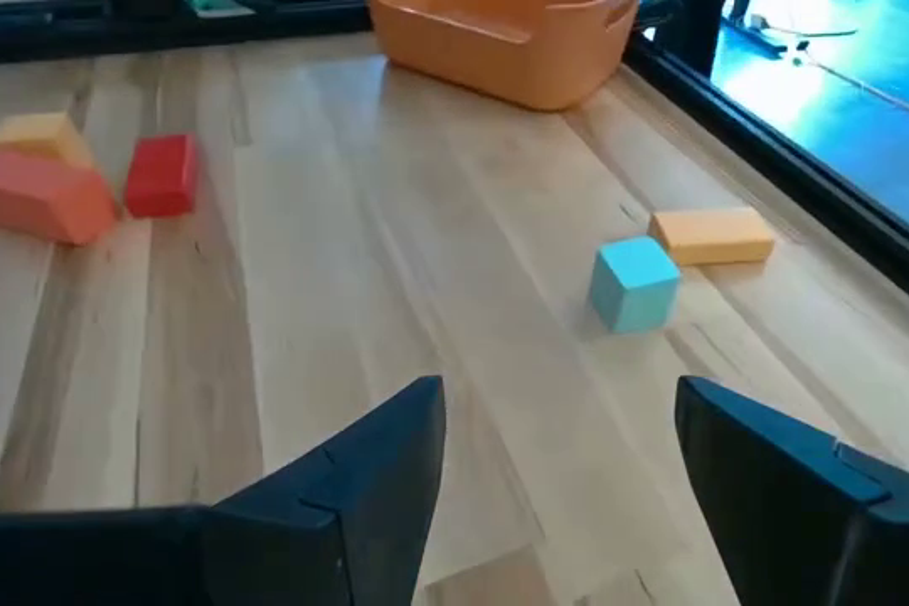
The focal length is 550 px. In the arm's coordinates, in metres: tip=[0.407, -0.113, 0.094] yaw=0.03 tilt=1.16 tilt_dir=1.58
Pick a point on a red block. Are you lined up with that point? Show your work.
Red block: pixel (162, 177)
Going straight down, the gripper lands at: (532, 583)
Gap right in the picture ≈ -0.203 m
Gap up in the picture ≈ 0.197 m
Picture right, in the arm's axes = (cos(yaw), sin(yaw)) = (cos(0.03), sin(0.03)) = (1.000, 0.030)
Picture up, in the arm's axes = (-sin(yaw), cos(yaw)) = (-0.030, 1.000)
Move = gap right × picture right + gap up × picture up = -0.203 × (1.000, 0.030) + 0.197 × (-0.030, 1.000) = (-0.209, 0.191) m
Goal = tip + move = (0.407, -0.113) + (-0.209, 0.191) = (0.198, 0.078) m
Length of the move = √((-0.209)² + 0.191²) = 0.283 m
Lined up (within 0.02 m)? 0.283 ≥ 0.02, so no
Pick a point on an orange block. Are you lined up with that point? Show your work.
Orange block: pixel (39, 196)
Going straight down, the gripper lands at: (532, 583)
Gap right in the picture ≈ -0.235 m
Gap up in the picture ≈ 0.155 m
Picture right, in the arm's axes = (cos(yaw), sin(yaw)) = (cos(0.03), sin(0.03)) = (1.000, 0.030)
Picture up, in the arm's axes = (-sin(yaw), cos(yaw)) = (-0.030, 1.000)
Move = gap right × picture right + gap up × picture up = -0.235 × (1.000, 0.030) + 0.155 × (-0.030, 1.000) = (-0.240, 0.148) m
Goal = tip + move = (0.407, -0.113) + (-0.240, 0.148) = (0.167, 0.035) m
Length of the move = √((-0.240)² + 0.148²) = 0.282 m
Lined up (within 0.02 m)? 0.282 ≥ 0.02, so no
